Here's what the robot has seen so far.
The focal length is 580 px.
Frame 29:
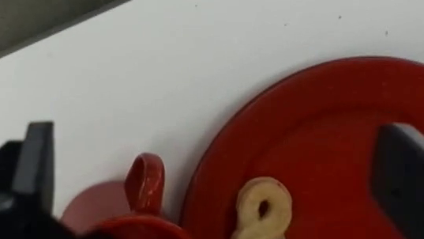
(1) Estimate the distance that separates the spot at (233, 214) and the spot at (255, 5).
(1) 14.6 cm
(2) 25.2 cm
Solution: 1
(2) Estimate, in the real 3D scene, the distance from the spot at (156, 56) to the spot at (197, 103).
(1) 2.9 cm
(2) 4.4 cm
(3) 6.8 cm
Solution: 2
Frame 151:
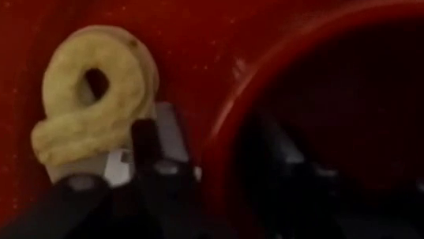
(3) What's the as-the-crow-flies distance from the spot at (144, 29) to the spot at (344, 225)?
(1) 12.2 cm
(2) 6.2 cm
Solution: 1
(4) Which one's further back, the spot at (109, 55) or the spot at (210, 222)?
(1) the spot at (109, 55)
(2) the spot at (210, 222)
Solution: 1
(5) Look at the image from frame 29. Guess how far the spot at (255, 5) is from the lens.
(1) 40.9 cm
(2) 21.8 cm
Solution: 1
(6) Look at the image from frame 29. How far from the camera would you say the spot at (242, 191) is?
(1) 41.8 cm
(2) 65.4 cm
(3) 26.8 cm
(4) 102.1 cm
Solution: 1
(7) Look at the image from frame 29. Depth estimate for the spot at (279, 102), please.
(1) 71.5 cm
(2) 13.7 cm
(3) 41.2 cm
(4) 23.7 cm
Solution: 3
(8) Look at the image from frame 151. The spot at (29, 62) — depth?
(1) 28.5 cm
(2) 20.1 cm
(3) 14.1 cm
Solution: 2
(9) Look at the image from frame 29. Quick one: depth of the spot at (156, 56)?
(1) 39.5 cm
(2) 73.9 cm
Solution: 1
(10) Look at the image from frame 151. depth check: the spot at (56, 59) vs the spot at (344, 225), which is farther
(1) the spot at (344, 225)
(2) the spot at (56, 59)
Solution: 2
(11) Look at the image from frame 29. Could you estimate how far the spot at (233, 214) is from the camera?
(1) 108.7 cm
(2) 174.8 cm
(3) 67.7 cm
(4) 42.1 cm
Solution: 4
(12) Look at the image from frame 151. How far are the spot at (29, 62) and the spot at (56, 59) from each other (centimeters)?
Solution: 1.2 cm.
